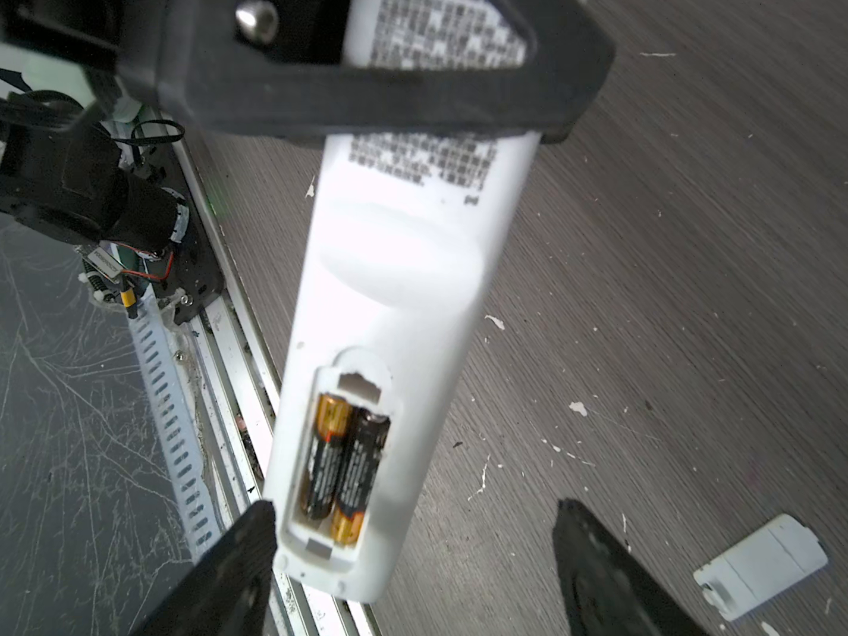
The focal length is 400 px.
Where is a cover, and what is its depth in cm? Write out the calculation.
Position in the image: (759, 567)
Opposite edges: (706, 599), (813, 533)
Span in the image = √((813 - 706)² + (599 - 533)²) = 126 px
True span ≈ 6.4 cm
Distance from the camera = focal length · true span / span in the image = 400 · 6.4 / 126 = 20.3 cm
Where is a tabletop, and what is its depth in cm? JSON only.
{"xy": [799, 240], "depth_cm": 23.8}
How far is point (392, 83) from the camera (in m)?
0.075
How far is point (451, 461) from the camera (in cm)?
28.0
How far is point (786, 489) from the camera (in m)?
0.218
